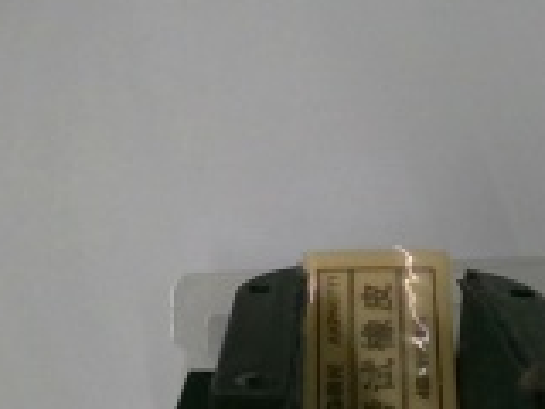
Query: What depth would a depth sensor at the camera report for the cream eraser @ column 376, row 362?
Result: Close to 8.5 cm.
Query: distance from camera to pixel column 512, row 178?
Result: 15.6 cm from the camera.
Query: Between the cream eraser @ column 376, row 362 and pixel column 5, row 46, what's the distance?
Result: Close to 13.7 cm.
